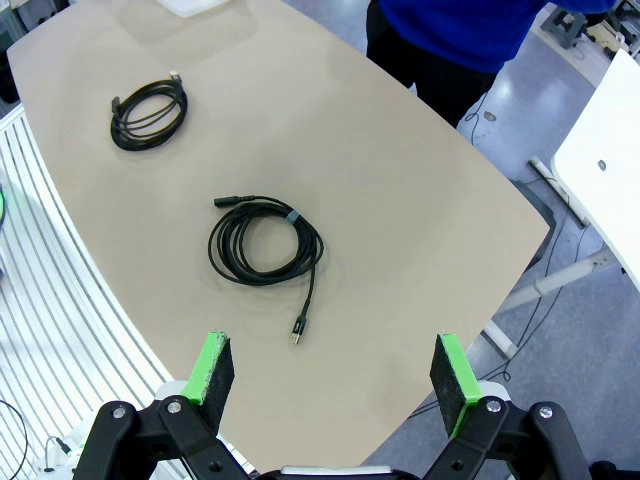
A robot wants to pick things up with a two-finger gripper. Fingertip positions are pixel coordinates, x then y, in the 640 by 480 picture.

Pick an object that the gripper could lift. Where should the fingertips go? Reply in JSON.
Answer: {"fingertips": [[256, 193], [264, 222]]}

